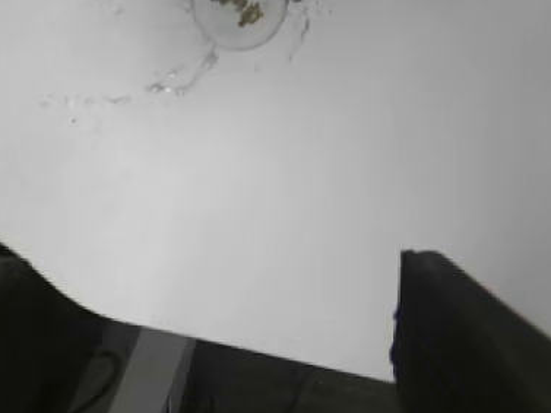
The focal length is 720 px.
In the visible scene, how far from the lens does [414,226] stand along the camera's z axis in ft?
0.814

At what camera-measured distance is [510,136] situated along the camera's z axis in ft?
0.769

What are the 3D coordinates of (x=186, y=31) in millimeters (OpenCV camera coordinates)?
(-28, -55, 221)

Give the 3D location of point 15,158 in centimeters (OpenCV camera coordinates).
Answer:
(-8.9, -1.6, 23.9)

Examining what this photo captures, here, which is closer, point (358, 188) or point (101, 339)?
point (358, 188)

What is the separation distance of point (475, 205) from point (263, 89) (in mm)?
81

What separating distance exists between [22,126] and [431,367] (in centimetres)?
17.3

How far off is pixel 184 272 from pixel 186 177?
0.037 m

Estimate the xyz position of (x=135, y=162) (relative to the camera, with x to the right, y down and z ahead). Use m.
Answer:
(-0.047, -0.015, 0.239)

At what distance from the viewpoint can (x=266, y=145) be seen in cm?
23.6

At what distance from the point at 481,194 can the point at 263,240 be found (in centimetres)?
7.4

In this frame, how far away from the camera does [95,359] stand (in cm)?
62.1

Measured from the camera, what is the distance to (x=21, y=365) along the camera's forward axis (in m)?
0.113

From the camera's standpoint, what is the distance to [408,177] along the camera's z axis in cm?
24.1

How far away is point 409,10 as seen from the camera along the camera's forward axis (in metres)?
0.218

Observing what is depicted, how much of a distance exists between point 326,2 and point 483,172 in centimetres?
7.6

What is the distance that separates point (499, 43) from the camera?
22.2 centimetres

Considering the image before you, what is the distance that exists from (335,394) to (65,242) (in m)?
0.808

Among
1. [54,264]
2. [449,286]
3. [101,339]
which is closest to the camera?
[449,286]

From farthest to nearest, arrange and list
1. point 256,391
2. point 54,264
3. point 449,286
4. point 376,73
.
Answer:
point 256,391
point 54,264
point 376,73
point 449,286

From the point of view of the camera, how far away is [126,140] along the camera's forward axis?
23.6cm

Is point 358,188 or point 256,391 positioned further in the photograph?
point 256,391

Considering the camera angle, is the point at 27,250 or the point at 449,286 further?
the point at 27,250
